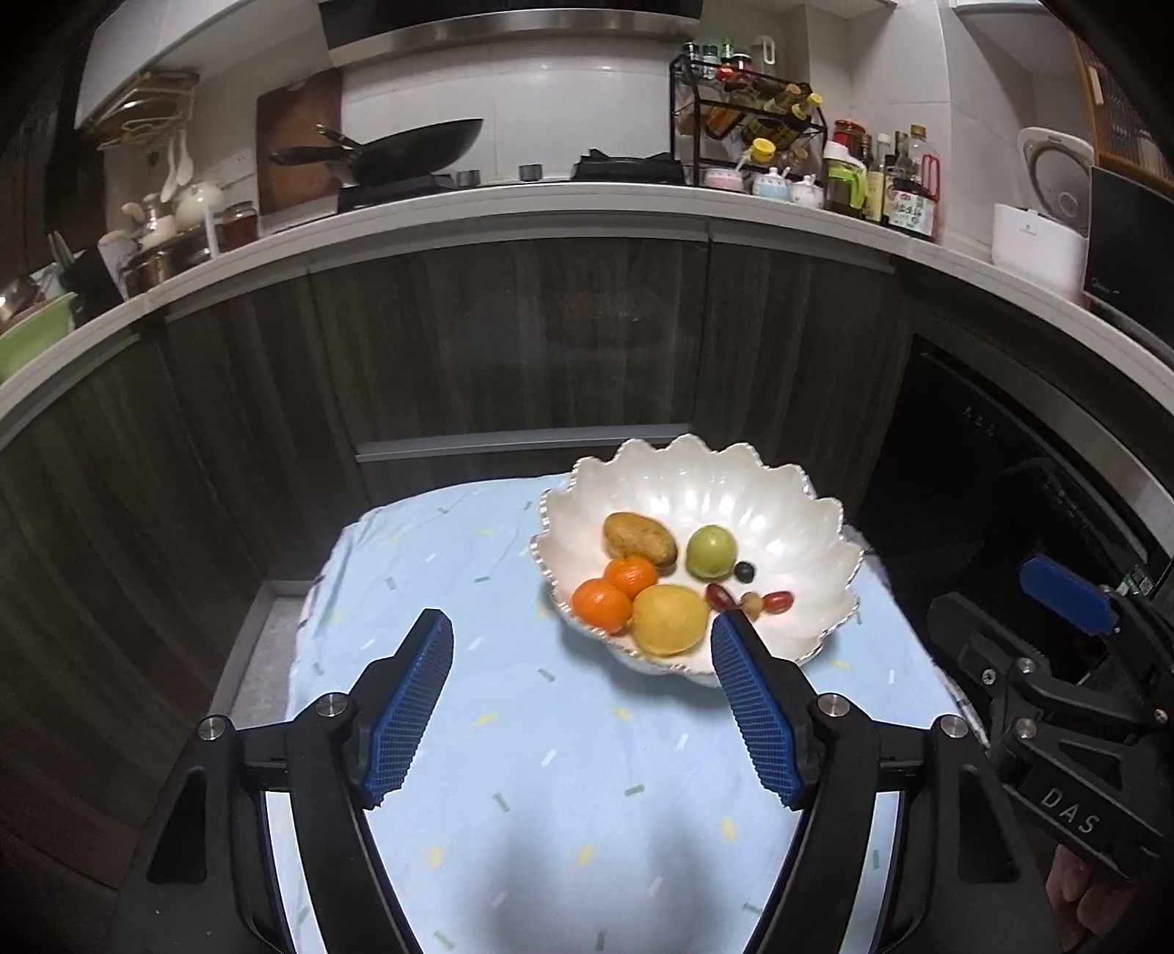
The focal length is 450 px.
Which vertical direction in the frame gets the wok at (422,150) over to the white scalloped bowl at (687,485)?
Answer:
down
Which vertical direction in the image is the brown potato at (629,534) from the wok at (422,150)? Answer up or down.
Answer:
down
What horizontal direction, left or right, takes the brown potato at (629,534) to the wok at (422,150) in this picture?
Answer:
left
